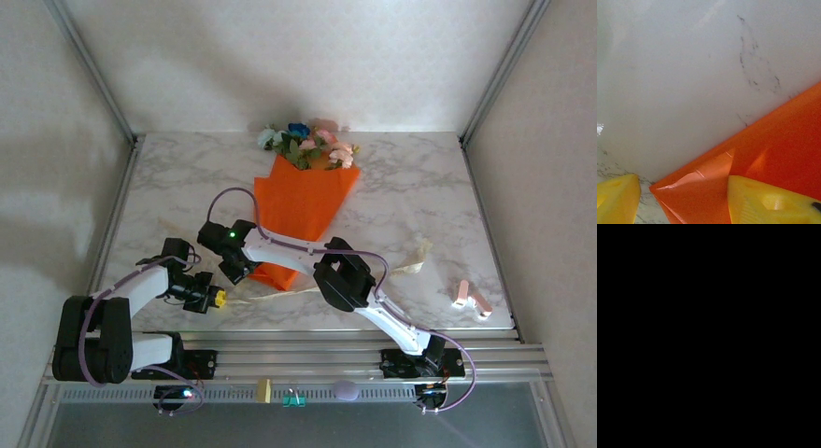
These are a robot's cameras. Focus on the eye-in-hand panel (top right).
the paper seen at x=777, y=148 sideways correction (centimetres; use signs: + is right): 4.5
